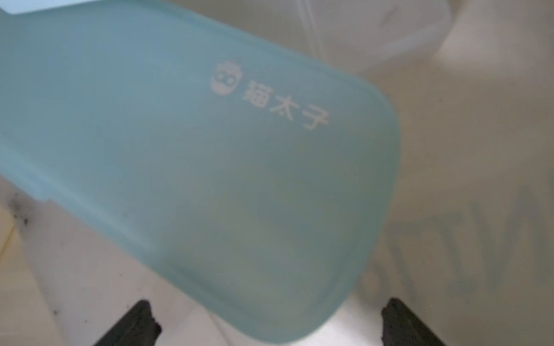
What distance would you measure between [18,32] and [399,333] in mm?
192

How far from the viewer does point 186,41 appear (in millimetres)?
114

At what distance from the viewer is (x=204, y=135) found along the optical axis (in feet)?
0.36

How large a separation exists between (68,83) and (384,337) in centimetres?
15.5

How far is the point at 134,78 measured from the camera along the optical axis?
113 mm

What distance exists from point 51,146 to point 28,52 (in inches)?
1.73

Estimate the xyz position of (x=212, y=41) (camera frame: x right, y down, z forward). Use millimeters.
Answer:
(-27, -50, 113)

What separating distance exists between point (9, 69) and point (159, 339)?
0.577ft

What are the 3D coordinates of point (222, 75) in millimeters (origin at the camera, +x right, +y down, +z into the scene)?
(-22, -36, 111)

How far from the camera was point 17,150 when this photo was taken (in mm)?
113

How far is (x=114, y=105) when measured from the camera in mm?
113

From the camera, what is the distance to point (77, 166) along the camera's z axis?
11.0 centimetres

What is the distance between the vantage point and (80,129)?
0.11m

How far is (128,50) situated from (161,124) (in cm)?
3.5

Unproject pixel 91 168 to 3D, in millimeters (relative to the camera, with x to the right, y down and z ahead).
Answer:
(-73, -2, 110)

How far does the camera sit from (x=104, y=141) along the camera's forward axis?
111mm

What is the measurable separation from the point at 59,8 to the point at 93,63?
3.3 cm

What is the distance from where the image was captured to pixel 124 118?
11.1cm
